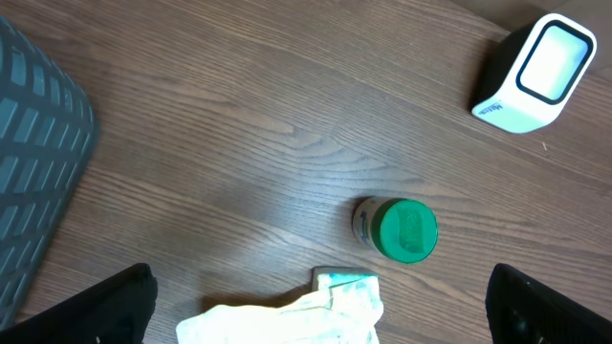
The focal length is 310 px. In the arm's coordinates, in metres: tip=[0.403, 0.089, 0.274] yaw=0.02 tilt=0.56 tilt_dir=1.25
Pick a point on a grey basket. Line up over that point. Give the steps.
Grey basket: pixel (50, 128)
Where the gripper would land: (257, 217)
Gap right in the image ≈ -0.161 m
Gap up in the image ≈ 0.074 m
Image right, in the arm's axes = (cos(yaw), sin(yaw)) = (cos(0.02), sin(0.02)) = (1.000, 0.020)
Image up, in the arm's axes = (-sin(yaw), cos(yaw)) = (-0.020, 1.000)
Move = gap right × image right + gap up × image up = -0.161 × (1.000, 0.020) + 0.074 × (-0.020, 1.000) = (-0.162, 0.071) m
Goal = tip + move = (0.403, 0.089) + (-0.162, 0.071) = (0.241, 0.160) m
Length of the move = √((-0.162)² + 0.071²) = 0.177 m
Already lined up (within 0.02 m)? 0.177 ≥ 0.02, so no
